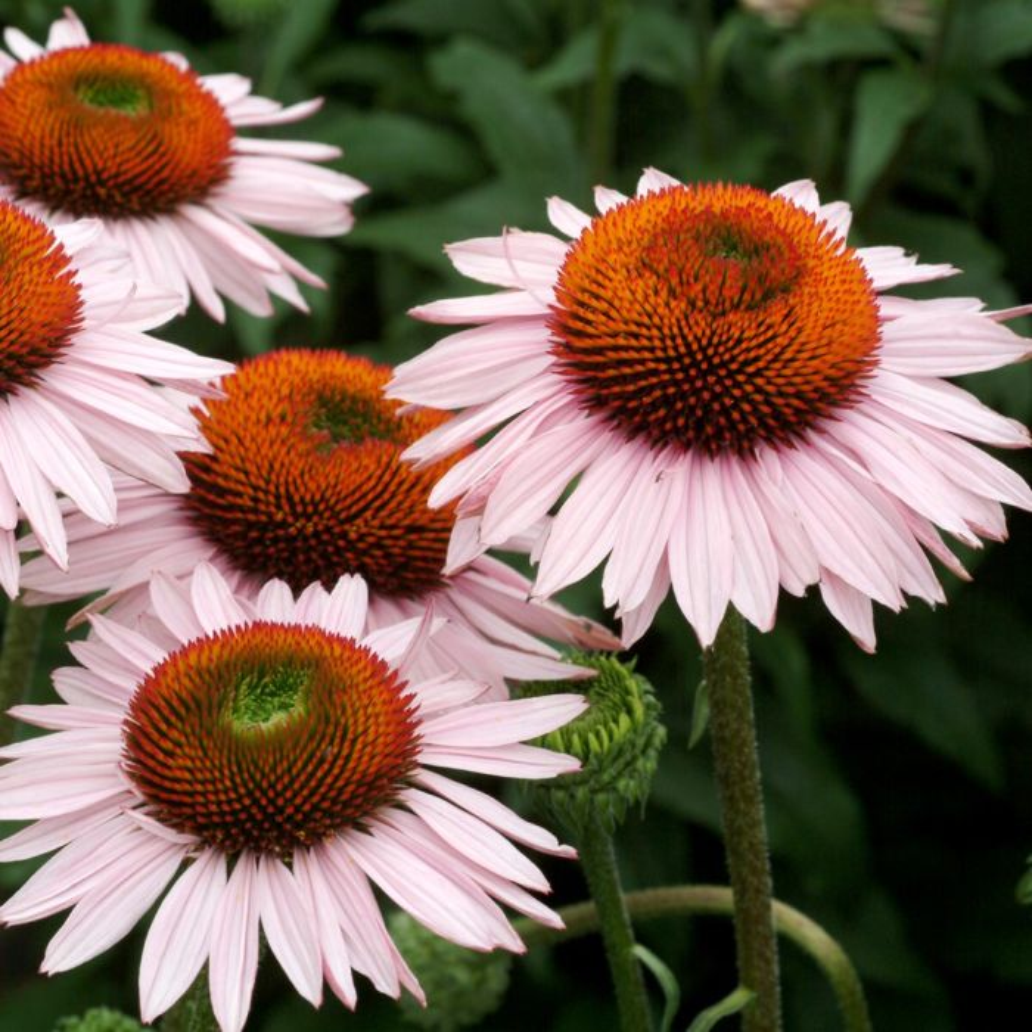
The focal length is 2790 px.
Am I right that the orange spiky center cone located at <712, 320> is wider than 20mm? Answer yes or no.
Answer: Yes
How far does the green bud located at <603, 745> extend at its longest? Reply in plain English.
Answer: Lengthwise, the green bud located at <603, 745> comes in at around 21mm.
